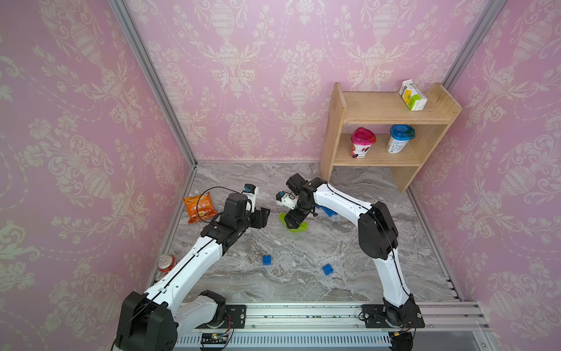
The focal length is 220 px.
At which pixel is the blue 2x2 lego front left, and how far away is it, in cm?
(267, 259), 86.8 cm
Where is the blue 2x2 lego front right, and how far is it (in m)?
(327, 269), 0.839 m
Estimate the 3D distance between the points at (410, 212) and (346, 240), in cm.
35.7
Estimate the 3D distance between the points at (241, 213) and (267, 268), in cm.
33.8
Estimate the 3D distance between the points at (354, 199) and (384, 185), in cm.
61.4
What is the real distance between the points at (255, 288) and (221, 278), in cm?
14.1
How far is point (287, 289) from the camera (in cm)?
81.5
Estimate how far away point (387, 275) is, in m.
0.60
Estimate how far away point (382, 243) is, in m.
0.56
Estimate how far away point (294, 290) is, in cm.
81.2
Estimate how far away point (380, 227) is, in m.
0.59
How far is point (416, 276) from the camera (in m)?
0.84
